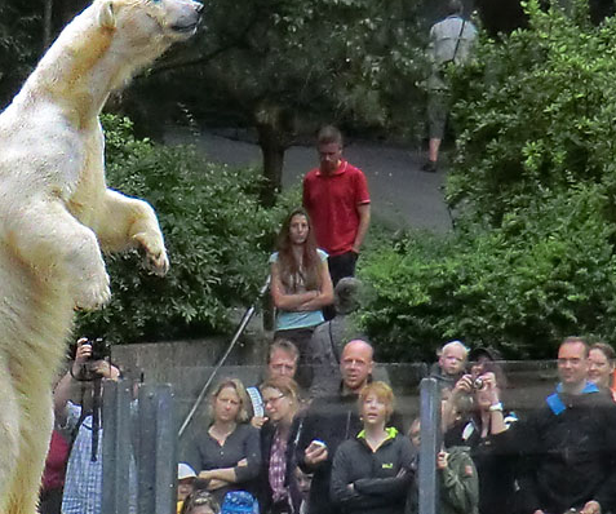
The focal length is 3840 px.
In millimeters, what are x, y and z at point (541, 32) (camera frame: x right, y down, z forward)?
(1727, -1655, 28350)

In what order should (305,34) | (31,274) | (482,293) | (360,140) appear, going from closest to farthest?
(31,274) → (482,293) → (305,34) → (360,140)

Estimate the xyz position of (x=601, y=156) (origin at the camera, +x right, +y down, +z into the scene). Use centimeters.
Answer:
(204, -70, 2674)

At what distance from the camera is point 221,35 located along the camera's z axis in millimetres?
31126

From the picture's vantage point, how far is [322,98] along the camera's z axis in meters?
31.9

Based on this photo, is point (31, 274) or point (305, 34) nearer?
point (31, 274)

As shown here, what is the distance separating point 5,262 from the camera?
37.1 feet

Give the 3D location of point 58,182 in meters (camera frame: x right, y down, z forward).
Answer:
(-0.71, -0.21, 11.00)

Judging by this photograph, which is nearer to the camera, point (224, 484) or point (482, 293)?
point (224, 484)

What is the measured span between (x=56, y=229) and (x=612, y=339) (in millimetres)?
13972

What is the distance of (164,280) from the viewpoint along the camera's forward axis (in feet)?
85.9

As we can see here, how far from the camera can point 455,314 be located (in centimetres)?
2494

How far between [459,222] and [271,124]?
5163 mm

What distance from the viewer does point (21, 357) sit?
1137 cm

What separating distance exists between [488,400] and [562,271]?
8.06m

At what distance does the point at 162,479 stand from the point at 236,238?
10726mm

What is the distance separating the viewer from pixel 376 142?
38.7 meters

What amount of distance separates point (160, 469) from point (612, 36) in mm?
12090

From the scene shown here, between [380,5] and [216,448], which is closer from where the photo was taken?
[216,448]

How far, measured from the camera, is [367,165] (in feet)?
125

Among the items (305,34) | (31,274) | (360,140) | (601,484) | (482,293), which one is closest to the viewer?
(31,274)

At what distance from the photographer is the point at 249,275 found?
1069 inches

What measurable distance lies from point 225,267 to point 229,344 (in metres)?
0.59
